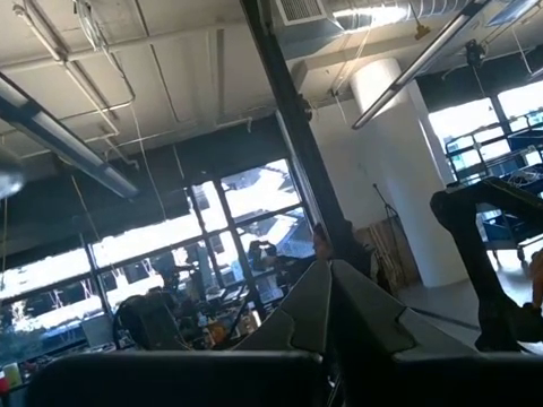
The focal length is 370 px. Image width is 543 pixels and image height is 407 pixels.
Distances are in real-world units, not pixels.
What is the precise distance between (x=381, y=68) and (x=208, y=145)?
2.393 meters

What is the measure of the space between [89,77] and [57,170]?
5.546ft

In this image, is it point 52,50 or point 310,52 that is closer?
point 52,50

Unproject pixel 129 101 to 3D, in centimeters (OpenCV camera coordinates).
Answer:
(-142.4, -103.3, 382.1)

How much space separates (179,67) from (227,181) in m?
1.626

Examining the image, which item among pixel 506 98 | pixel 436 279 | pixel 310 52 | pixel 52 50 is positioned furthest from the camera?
pixel 506 98

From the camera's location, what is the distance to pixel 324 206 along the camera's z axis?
0.662 m

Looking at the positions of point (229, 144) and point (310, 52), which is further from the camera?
point (229, 144)

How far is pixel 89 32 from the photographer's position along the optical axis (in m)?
2.639

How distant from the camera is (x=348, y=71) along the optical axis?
4519 mm

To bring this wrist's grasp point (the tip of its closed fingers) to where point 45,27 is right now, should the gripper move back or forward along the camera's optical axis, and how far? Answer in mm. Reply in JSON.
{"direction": "forward", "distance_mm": 2580}

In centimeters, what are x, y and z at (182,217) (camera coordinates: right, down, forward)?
(-107.5, 17.4, 458.5)

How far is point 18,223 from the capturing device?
4.411 m

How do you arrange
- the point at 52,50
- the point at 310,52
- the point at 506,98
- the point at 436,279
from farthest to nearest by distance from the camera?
the point at 506,98
the point at 436,279
the point at 310,52
the point at 52,50

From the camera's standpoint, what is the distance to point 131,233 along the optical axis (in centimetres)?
447.8

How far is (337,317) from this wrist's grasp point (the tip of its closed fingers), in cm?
2.3

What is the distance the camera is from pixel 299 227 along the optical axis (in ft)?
15.308

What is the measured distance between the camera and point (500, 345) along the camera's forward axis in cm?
65.5

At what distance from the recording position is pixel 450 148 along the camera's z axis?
4.690 m

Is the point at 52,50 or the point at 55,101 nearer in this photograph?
the point at 52,50

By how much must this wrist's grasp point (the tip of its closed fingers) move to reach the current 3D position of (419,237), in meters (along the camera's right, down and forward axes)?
(1.808, 0.407, 4.286)

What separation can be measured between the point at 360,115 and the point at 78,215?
3.610 metres

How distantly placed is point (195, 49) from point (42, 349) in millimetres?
3497

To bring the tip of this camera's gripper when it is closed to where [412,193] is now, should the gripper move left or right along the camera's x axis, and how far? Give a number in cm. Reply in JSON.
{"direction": "right", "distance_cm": 173.5}

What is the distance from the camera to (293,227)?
4668 mm

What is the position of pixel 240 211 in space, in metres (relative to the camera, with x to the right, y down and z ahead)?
(-0.387, 0.109, 4.735)

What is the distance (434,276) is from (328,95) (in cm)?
273.5
